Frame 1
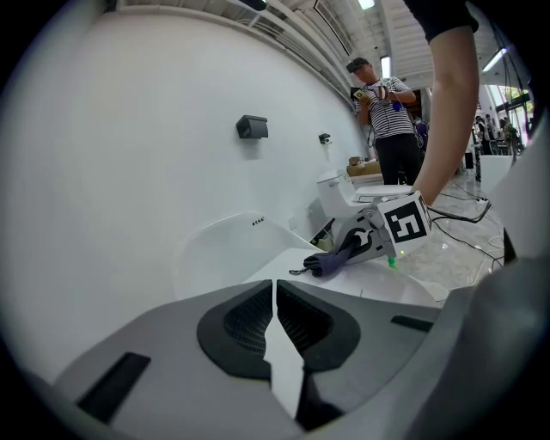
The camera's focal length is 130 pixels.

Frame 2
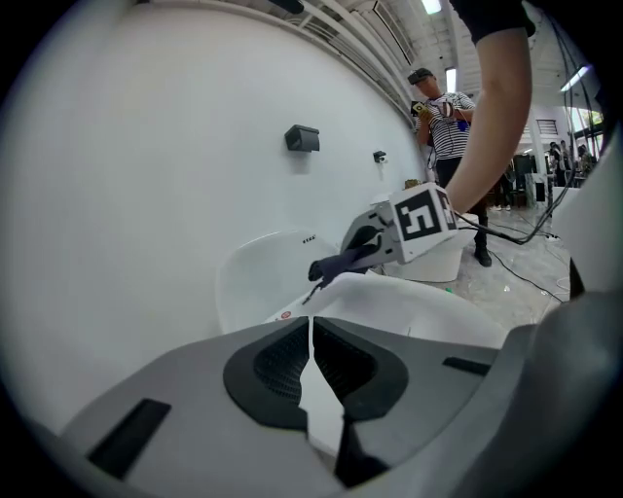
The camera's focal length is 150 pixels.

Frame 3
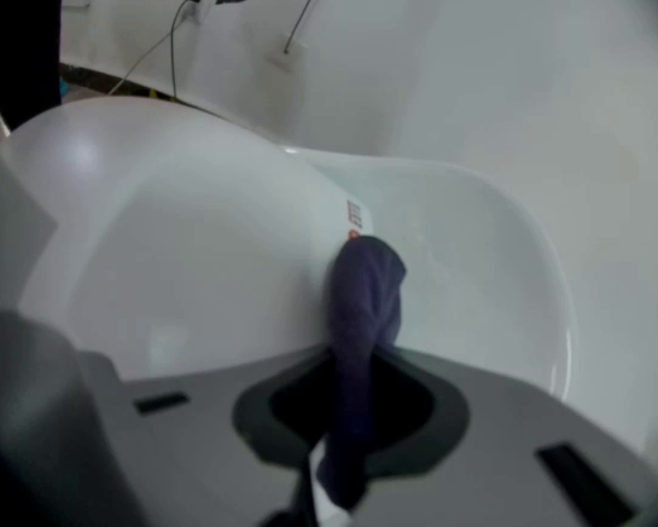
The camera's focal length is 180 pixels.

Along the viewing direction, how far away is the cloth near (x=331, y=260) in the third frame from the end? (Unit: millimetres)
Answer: 241 mm.
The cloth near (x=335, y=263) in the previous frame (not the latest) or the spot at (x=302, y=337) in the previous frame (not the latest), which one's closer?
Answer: The spot at (x=302, y=337) in the previous frame (not the latest).
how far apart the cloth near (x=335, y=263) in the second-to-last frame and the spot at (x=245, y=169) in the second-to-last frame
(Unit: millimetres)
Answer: 571 mm.
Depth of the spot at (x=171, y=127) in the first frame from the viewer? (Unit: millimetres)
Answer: 426 mm.
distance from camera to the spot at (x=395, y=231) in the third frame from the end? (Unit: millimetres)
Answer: 154 mm.
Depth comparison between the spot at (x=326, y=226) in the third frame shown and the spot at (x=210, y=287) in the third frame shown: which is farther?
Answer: The spot at (x=326, y=226) in the third frame shown.
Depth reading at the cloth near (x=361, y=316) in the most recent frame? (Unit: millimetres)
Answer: 102 mm.
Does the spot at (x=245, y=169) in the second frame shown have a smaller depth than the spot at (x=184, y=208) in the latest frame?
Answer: No.
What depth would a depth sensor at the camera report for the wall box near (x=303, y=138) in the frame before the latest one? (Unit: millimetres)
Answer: 615 mm.
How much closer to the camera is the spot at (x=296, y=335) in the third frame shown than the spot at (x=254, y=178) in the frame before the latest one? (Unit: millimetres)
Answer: 472 mm.
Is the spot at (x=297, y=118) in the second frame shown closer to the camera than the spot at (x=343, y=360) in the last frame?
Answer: No.
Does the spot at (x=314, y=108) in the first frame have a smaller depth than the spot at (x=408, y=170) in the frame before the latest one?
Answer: Yes.
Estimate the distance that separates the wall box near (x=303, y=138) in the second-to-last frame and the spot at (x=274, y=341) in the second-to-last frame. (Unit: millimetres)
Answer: 798 mm.
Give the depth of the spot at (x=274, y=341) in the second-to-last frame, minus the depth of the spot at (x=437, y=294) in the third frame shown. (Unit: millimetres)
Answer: -88 mm.
